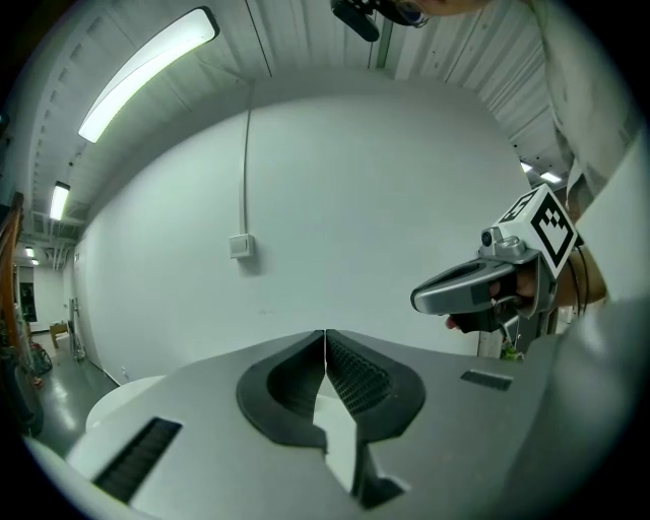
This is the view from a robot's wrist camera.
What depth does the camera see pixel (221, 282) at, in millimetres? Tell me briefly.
I'd say 578 mm.
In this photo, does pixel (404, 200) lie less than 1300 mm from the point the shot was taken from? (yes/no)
Yes
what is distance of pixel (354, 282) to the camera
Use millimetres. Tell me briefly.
I'd estimate 556 mm.
